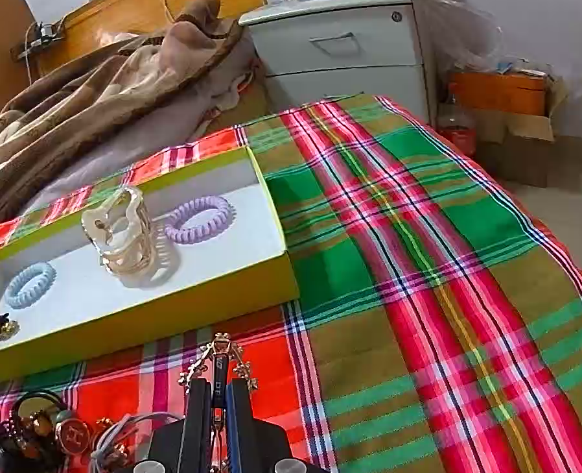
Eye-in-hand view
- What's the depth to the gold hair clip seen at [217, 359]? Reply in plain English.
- Roughly 5.2 in.
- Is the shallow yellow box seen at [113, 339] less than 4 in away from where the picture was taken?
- No
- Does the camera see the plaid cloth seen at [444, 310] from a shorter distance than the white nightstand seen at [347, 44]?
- Yes
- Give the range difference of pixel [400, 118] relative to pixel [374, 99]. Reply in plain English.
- Around -2.2 in, I think.
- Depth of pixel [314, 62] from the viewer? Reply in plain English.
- Maybe 34.4 in.
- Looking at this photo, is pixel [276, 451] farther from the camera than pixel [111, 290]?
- No
